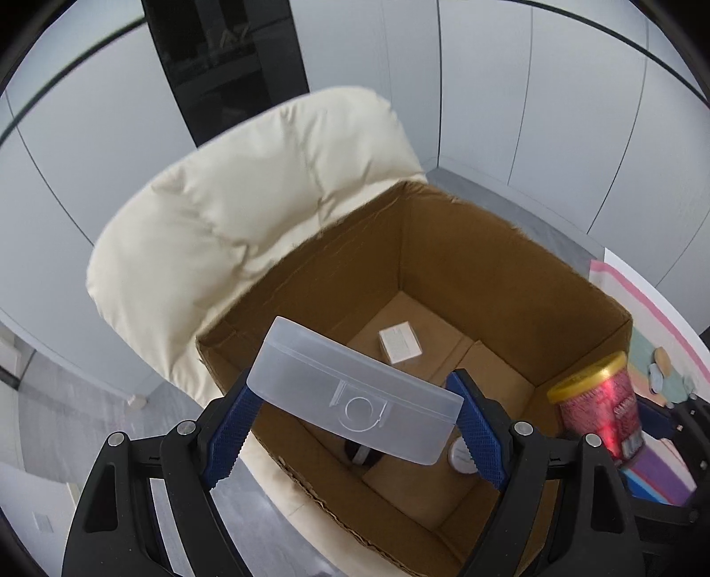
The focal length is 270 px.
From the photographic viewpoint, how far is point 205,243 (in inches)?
11.08

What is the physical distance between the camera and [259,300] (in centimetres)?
22.8

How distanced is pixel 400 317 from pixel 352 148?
26.5 cm

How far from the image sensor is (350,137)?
0.339 meters

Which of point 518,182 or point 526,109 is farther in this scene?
point 518,182

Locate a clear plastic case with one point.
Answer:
[353, 395]

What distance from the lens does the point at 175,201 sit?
0.250 m

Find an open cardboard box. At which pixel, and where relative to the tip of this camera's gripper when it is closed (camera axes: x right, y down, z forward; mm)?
[488,266], offset (151, -71, 143)

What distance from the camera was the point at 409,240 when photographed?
344 mm

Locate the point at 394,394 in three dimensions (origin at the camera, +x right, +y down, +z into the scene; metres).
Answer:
(0.014, 0.032, 0.087)

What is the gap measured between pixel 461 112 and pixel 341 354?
138.3 centimetres

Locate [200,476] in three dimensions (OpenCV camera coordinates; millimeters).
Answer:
(-41, 48, 53)

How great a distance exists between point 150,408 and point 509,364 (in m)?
1.165

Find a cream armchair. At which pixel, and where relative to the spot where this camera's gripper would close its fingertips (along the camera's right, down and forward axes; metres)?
[244,200], offset (-0.133, -0.157, 0.171)

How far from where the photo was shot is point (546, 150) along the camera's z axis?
31.64 inches

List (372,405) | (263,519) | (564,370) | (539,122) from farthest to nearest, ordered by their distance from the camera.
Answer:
(539,122), (263,519), (564,370), (372,405)

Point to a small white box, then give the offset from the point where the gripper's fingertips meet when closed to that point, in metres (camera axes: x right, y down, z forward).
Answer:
[400, 344], offset (0.060, 0.022, 0.209)

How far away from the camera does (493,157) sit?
3.440ft

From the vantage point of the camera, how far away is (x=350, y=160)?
354 millimetres

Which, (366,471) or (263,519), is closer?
(366,471)

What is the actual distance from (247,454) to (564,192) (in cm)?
137.0
